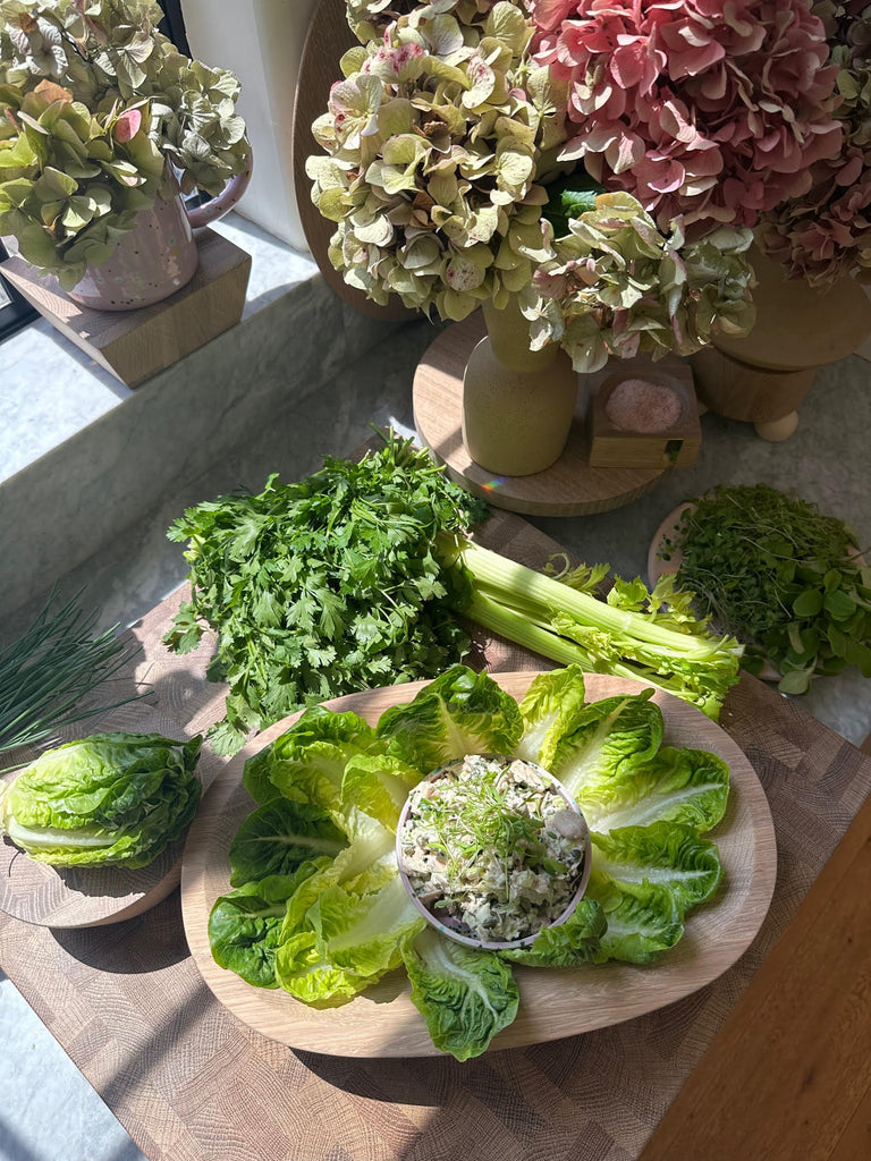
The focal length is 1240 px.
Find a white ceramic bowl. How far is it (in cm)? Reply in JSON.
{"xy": [451, 929], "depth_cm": 82.9}
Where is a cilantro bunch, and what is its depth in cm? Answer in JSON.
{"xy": [324, 584], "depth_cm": 94.0}
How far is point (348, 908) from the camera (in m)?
0.842
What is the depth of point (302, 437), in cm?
126.8
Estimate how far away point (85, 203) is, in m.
0.899
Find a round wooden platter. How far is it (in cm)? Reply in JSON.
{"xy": [539, 986], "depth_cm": 81.1}
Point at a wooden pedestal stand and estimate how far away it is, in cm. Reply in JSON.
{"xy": [514, 490], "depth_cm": 106.7}
